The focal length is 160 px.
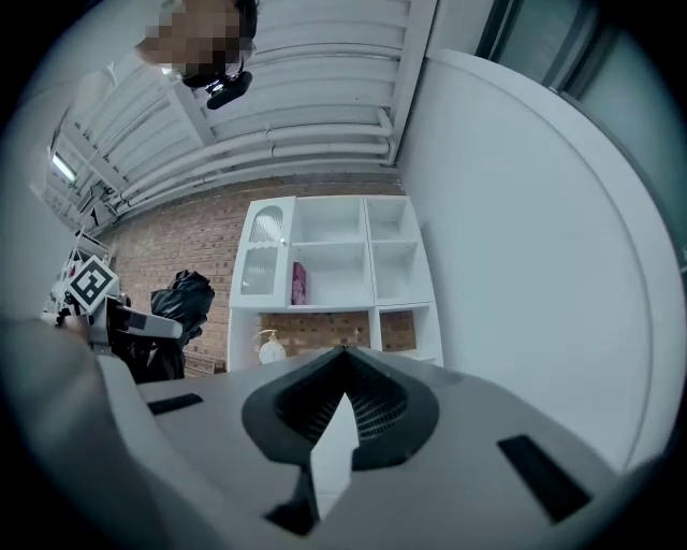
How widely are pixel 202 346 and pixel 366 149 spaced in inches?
80.92

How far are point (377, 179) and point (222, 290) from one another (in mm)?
1687

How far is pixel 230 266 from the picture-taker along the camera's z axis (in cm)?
112.4

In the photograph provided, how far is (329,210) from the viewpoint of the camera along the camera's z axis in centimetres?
104.8

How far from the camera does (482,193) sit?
1.844 feet

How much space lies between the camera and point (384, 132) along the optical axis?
1.068 m

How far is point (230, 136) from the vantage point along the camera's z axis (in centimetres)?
125.2

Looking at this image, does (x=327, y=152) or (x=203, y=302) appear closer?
(x=203, y=302)

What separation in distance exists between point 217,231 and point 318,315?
1200 millimetres

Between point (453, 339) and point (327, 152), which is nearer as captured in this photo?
point (453, 339)

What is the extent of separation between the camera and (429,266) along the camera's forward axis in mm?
1073

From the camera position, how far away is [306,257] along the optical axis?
3.181 feet

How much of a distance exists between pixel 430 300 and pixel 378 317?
0.285 meters

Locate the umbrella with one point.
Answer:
[181, 299]

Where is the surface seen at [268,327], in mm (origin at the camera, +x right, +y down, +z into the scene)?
(-511, 390, 985)

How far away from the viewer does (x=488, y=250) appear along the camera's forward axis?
0.562 meters

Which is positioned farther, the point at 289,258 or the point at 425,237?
the point at 425,237

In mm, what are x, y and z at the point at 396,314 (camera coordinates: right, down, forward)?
(335, 302, 1024)
